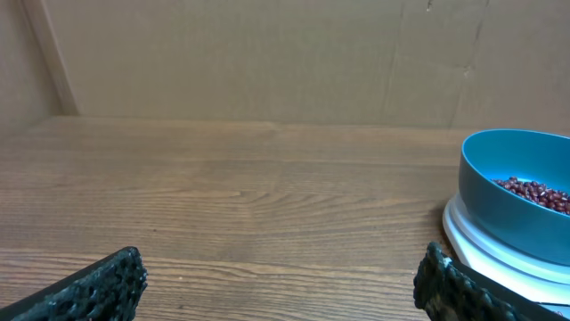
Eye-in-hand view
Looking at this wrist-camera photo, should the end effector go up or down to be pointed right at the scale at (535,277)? down
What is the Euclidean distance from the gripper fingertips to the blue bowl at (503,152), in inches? approx. 14.6 inches
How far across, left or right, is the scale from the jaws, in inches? 8.8 inches right
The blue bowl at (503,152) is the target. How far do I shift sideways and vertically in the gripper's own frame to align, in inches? 10.4 inches right, 2.8 inches down
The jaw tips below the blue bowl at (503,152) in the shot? yes
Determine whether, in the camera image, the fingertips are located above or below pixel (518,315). above
